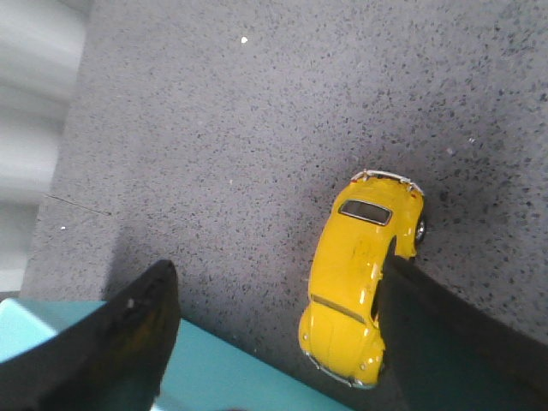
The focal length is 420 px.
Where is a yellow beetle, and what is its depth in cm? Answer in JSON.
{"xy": [375, 220], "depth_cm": 20.1}
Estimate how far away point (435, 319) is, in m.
0.081
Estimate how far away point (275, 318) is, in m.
0.260
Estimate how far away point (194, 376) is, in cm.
20.5
